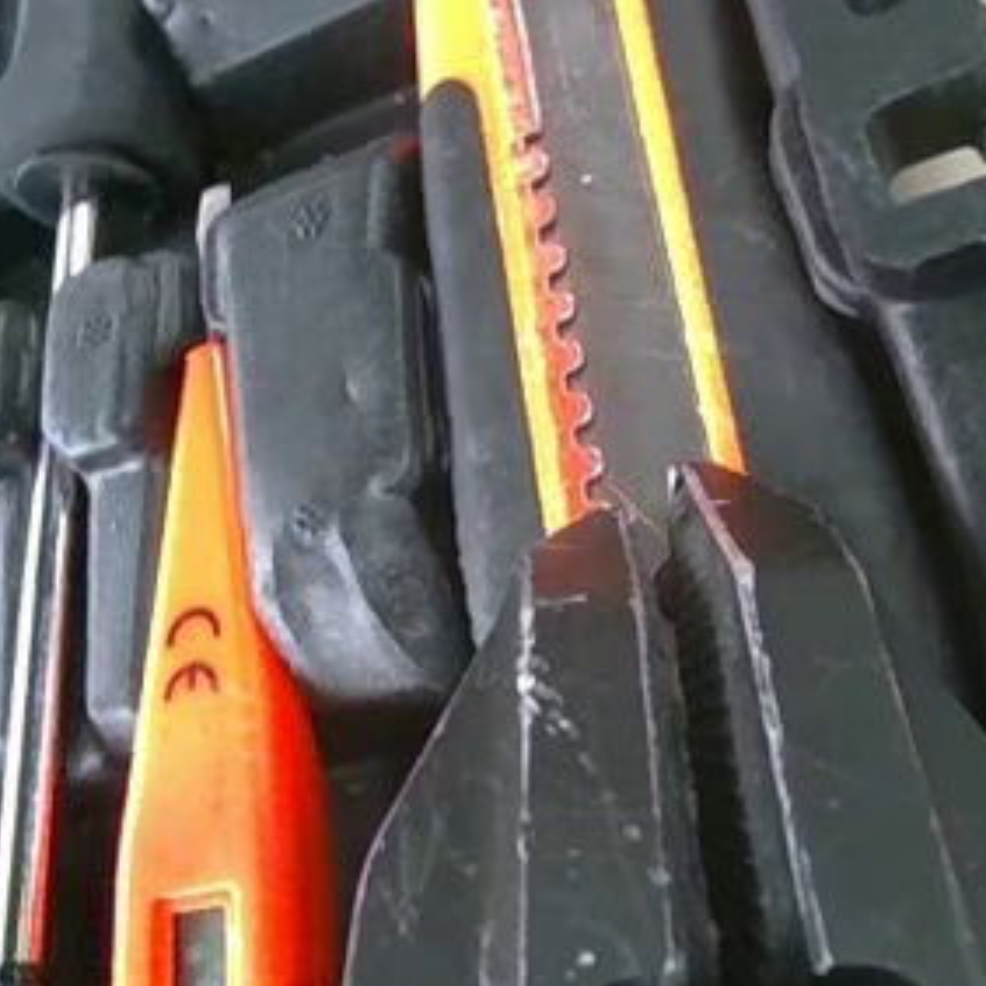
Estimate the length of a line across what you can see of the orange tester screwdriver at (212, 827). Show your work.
Real size: about 1.8 cm
Edge pixels: (125, 823), (335, 834)
Size in pixels = sqrt((335 - 125)^2 + (834 - 823)^2) = 210 px
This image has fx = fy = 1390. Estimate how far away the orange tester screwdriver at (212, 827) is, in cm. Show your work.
Depth = focal length * real size / size in pixels = 1390 * 1.8 / 210 = 11.9 cm
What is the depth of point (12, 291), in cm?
16.4
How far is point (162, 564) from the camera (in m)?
0.124
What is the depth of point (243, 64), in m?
0.149
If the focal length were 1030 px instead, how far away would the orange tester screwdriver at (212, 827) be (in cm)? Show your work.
Depth = focal length * real size / size in pixels = 1030 * 1.8 / 210 = 8.8 cm
